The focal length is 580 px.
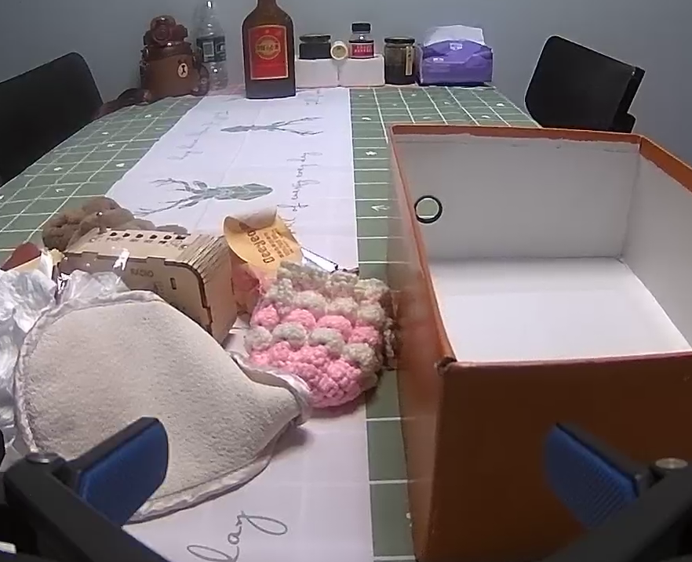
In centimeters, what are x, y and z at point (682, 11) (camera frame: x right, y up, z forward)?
(77.8, 63.2, 109.9)

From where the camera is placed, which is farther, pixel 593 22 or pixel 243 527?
pixel 593 22

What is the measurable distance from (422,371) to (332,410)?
10.9 cm

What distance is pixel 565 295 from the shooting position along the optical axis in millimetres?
425

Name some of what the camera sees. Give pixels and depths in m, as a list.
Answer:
- wooden radio box [165,267]: 0.335 m
- beige terry mitt [133,377]: 0.297 m
- yellow packet [263,244]: 0.414 m

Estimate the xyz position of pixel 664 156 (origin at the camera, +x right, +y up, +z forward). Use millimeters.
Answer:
(235, 93, 384)

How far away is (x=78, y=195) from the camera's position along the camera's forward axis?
0.64 meters

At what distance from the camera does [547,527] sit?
8.48 inches

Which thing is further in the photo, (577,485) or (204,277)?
(204,277)

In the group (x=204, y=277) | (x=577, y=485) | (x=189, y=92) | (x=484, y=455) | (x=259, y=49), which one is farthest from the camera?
(x=189, y=92)

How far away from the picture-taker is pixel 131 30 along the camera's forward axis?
1132mm

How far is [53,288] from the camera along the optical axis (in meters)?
0.29

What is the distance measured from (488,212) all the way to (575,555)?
0.41m

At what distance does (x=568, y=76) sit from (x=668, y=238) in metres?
0.61

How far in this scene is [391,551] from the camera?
0.24m

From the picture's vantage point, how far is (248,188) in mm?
634

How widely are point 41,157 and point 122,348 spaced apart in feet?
2.27

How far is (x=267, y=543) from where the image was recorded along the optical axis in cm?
24.5
